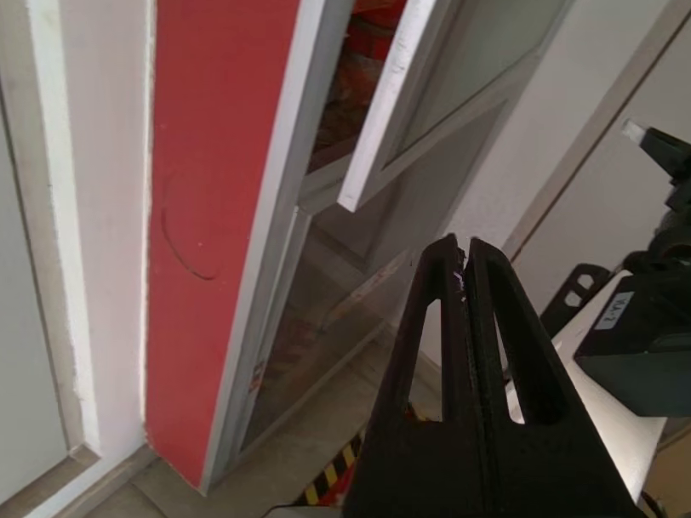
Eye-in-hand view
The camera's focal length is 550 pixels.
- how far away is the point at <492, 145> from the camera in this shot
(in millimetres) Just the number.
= 1132
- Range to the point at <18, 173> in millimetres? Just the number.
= 543
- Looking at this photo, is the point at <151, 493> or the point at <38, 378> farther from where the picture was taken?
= point at <151, 493>
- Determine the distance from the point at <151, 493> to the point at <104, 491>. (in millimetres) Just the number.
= 105
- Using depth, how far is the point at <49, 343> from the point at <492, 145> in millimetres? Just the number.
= 856
